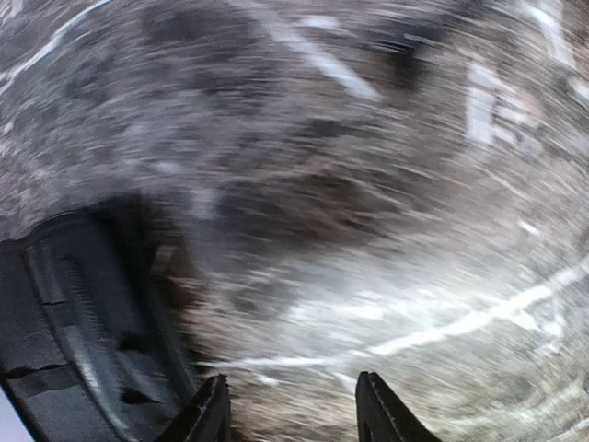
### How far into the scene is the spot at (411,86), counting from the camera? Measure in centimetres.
12.3cm

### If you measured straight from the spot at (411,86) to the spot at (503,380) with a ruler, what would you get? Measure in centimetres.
17.9cm

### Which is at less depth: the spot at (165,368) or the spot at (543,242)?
the spot at (543,242)

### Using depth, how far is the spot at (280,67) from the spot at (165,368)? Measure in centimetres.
17.5cm

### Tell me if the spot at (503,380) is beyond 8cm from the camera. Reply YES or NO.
YES

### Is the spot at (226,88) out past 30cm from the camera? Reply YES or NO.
NO

